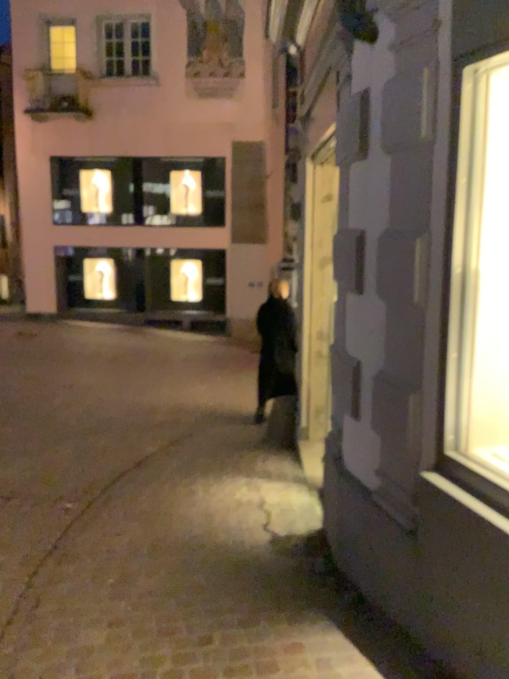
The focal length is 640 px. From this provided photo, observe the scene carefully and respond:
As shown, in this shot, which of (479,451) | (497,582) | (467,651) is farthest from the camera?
(479,451)

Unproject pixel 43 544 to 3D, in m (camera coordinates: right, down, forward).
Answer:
(-1.09, 1.05, 3.33)

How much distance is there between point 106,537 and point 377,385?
1752mm

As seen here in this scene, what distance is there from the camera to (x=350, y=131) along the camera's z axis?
259cm

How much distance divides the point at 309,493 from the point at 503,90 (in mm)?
2925

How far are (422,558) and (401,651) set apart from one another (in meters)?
0.34

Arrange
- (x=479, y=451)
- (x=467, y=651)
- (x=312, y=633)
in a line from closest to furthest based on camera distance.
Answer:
1. (x=467, y=651)
2. (x=479, y=451)
3. (x=312, y=633)

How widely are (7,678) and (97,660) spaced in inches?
11.6

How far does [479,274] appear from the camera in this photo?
2198 mm

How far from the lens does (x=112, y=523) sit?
3633 mm

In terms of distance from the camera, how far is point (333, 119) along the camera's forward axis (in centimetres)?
366

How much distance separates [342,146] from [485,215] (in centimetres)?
75

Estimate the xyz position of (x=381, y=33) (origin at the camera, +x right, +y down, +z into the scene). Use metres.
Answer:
(0.47, -1.15, 2.39)

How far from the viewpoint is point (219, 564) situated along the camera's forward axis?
3057 mm

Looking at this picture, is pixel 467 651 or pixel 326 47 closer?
pixel 467 651

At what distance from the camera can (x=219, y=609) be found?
260cm

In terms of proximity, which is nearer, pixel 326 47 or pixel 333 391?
pixel 333 391

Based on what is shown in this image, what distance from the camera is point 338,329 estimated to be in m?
2.83

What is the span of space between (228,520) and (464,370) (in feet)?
6.53

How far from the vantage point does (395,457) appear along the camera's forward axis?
2429 mm

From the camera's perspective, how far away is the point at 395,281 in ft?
7.76

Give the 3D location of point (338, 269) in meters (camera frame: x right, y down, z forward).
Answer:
(0.37, -0.31, 2.79)

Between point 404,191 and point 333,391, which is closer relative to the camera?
point 404,191
